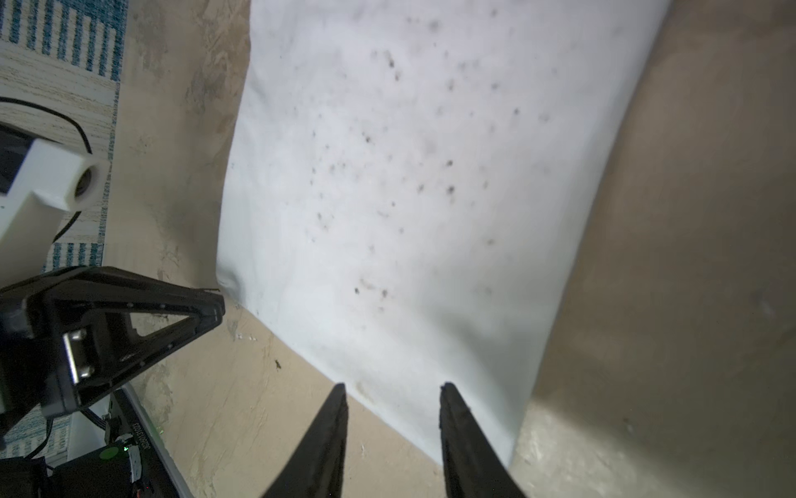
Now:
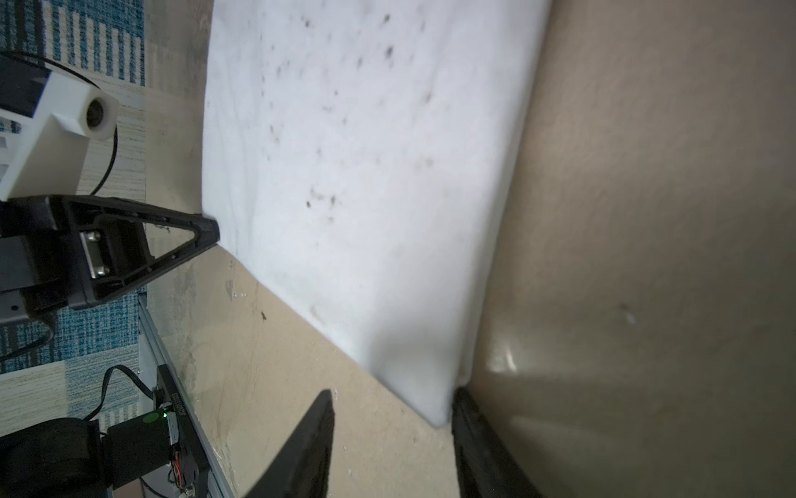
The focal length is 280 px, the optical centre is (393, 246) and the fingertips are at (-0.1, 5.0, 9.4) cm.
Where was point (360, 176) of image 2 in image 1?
[415, 279]
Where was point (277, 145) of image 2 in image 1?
[325, 231]
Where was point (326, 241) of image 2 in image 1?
[375, 326]
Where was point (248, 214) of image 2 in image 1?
[278, 281]
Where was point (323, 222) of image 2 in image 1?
[373, 310]
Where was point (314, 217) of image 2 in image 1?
[363, 303]
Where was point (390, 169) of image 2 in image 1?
[447, 283]
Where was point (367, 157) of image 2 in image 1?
[424, 267]
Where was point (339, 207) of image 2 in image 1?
[391, 300]
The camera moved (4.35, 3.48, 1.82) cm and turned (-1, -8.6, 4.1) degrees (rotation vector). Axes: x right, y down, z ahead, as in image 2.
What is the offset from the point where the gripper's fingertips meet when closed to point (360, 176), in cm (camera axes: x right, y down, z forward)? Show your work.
Same point in image 1: (415, 279)
Lens distortion: small
Corrected for the turn = (415, 279) rotated by (1, 8.6, -4.1) degrees = (460, 272)
Disparity in x = 460 - 360 = 100 px
Pixels from centre = 460 - 393 = 67 px
Depth = (focal length · move right - pixels from centre · move ahead) / disparity = (280 · 4.35 - 67 · 1.82) / 100 = (1218 - 121.94) / 100 = 1096.06 / 100 = 11.0 cm
Right of the camera ≈ -1.3 cm
Down from the camera ≈ -2.6 cm
Offset = (right, down, depth) - fingertips = (-1.3, -2.6, 11.0) - (-0.1, 5.0, 9.4) = (-1.2, -7.6, 1.6) cm
If I closed now, would that point be between the fingertips? no
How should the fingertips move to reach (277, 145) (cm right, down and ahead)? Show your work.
Same point in image 1: (325, 231)
Lens distortion: small
Corrected for the turn = (325, 231) rotated by (1, 8.6, -4.1) degrees = (367, 230)
Disparity in x = 367 - 277 = 90 px
Pixels from centre = 367 - 393 = -26 px
Depth = (focal length · move right - pixels from centre · move ahead) / disparity = (280 · 4.35 - (-26) · 1.82) / 90 = (1218 - (-47.32)) / 90 = 1265.32 / 90 = 14.1 cm
Right of the camera ≈ -5.8 cm
Down from the camera ≈ -4.8 cm
Offset = (right, down, depth) - fingertips = (-5.8, -4.8, 14.1) - (-0.1, 5.0, 9.4) = (-5.7, -9.8, 4.7) cm
If I closed now, would that point be between the fingertips? no
